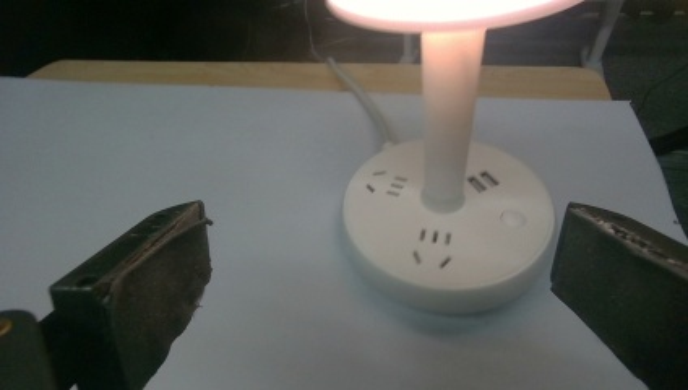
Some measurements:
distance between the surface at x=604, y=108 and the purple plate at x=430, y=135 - no purple plate in view
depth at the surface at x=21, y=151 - 361 mm
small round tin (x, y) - not in this picture
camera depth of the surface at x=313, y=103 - 349 mm
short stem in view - yes
